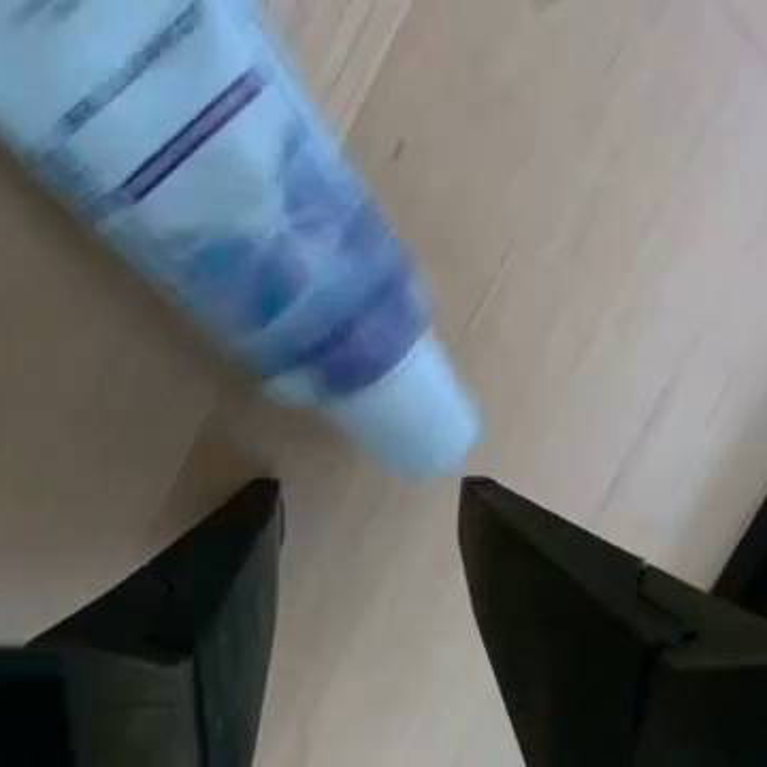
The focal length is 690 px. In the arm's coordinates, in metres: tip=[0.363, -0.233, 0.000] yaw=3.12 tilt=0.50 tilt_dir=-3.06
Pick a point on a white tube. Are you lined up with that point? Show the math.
White tube: at (233, 235)
Going straight down, the gripper lands at: (366, 506)
Offset right in the image ≈ -0.027 m
Offset up in the image ≈ 0.043 m
Image right, in the arm's axes = (cos(yaw), sin(yaw)) = (cos(3.12), sin(3.12)) = (-1.000, 0.022)
Image up, in the arm's axes = (-sin(yaw), cos(yaw)) = (-0.022, -1.000)
Move = offset right * image right + offset up * image up = -0.027 * (-1.000, 0.022) + 0.043 * (-0.022, -1.000) = (0.026, -0.044) m
New position = tip + move = (0.363, -0.233) + (0.026, -0.044) = (0.389, -0.277) m
Length of the move = sqrt(0.026^2 + (-0.044)^2) = 0.051 m
Lined up (within 0.02 m)? 0.051 >= 0.02, so no
